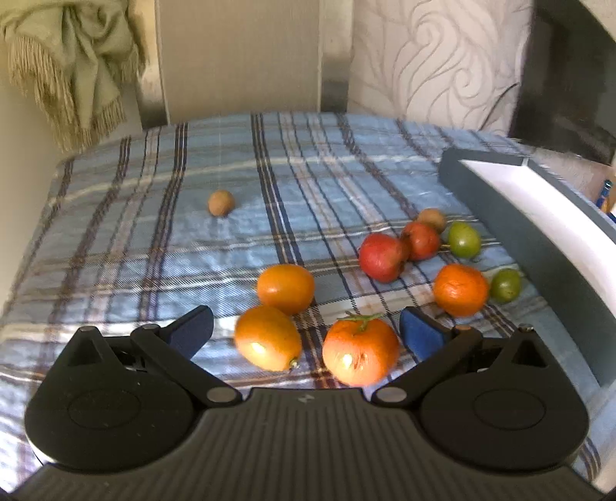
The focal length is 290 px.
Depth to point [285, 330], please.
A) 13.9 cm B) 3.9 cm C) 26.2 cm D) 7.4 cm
A)
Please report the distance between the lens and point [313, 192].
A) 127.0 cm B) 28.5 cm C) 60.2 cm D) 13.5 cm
B)
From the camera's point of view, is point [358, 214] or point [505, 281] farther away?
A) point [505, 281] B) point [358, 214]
B)
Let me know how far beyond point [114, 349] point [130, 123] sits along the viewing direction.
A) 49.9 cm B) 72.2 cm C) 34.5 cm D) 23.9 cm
C)
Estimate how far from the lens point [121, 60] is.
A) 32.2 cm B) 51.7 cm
A)
